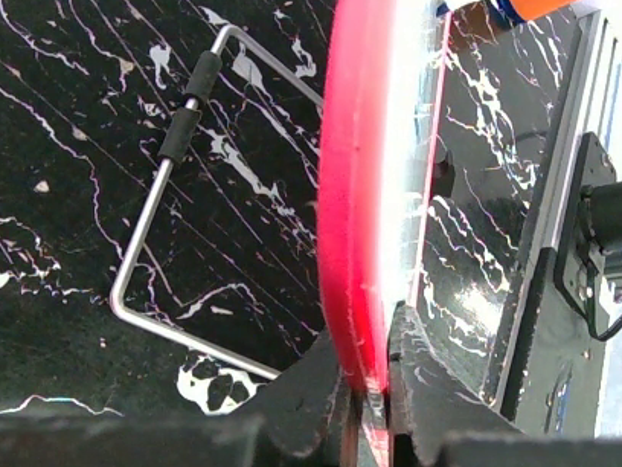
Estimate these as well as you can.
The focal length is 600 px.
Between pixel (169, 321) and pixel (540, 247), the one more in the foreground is pixel (169, 321).
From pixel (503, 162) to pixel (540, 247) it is 82 millimeters.
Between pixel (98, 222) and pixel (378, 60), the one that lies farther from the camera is pixel (98, 222).
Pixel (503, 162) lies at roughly 470 millimeters from the camera.
